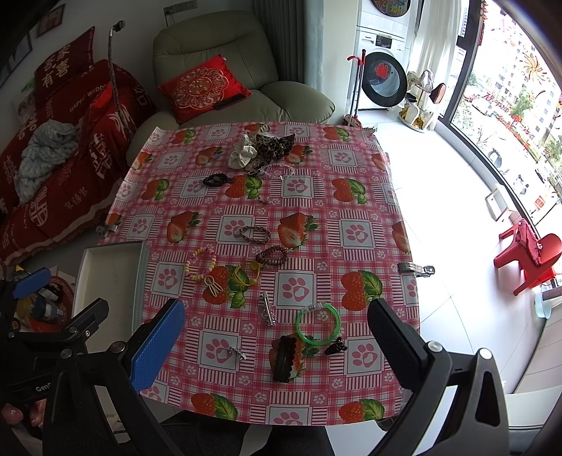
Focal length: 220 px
closer: the spot at [137, 98] or the spot at [112, 129]:
The spot at [112, 129]
the spot at [260, 168] distance from lens:
52.6cm
est. distance the spot at [260, 168] to the spot at [329, 78]:
102.3cm
